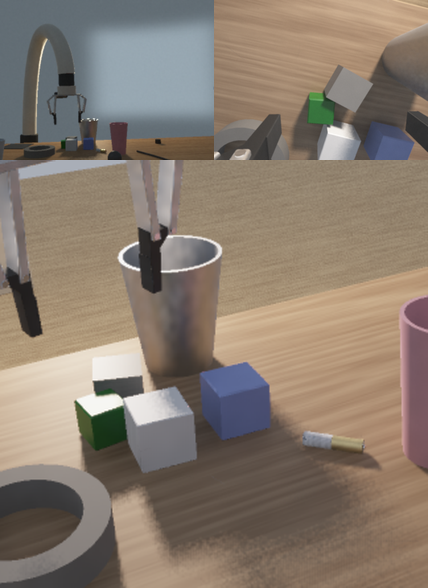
**Question:** What is the current distance between the fingertips and the block at (x=347, y=88)?
**Answer:** about 6.1 centimeters

